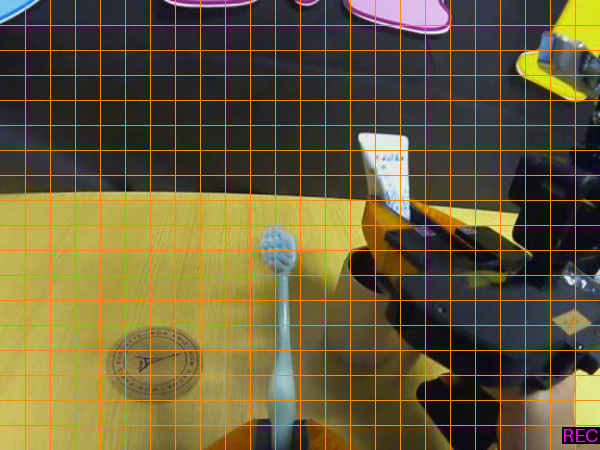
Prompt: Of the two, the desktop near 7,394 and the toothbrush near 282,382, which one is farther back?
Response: The desktop.

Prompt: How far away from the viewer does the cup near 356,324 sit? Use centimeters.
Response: 29.7cm.

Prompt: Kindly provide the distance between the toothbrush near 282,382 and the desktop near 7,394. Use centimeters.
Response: 27.7cm.

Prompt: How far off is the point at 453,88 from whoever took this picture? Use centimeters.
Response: 48.2cm.

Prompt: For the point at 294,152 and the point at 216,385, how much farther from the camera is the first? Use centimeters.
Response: 25.6cm.

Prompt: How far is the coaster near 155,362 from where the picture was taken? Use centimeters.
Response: 29.2cm.

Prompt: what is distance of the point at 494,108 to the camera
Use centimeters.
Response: 50.7cm.

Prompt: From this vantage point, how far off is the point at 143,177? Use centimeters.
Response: 53.1cm.

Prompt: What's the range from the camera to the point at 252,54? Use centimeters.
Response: 41.7cm.

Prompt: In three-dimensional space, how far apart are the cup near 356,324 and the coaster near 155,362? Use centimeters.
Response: 18.2cm.

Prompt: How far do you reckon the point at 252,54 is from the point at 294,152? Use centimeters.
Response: 17.9cm.

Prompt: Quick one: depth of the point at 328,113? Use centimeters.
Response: 49.7cm.

